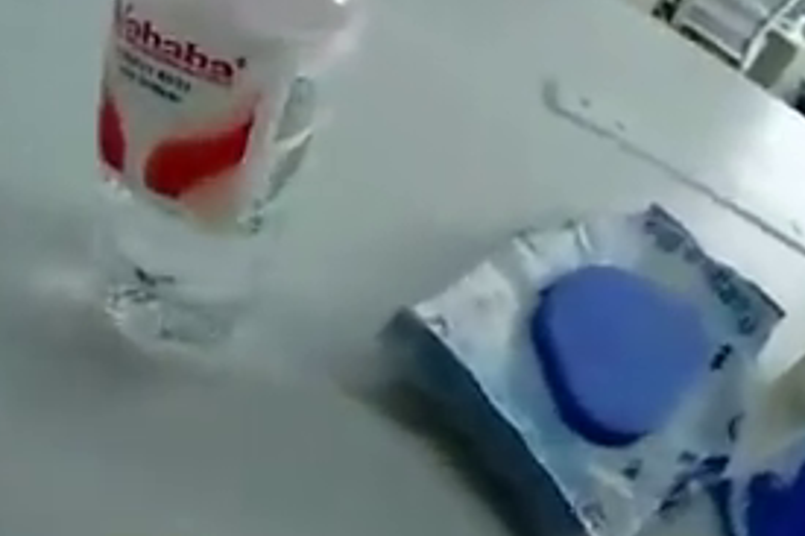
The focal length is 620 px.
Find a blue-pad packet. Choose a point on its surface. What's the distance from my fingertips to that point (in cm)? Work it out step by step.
Where the fingertips would meet: pixel (481, 533), depth ≈ 12.4 cm
Blue-pad packet: pixel (598, 382), depth ≈ 23.4 cm
Ahead = object depth − fingertip depth = 23.4 − 12.4 = 11.0 cm
Right of the fingertips ≈ 4.3 cm
Down from the fingertips ≈ -1.7 cm
Total distance = √(ahead² + right² + down²) = √(11.0² + 4.3² + (-1.7)²) = 11.9 cm
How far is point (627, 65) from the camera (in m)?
0.616
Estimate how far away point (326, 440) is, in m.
0.178
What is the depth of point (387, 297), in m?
0.232
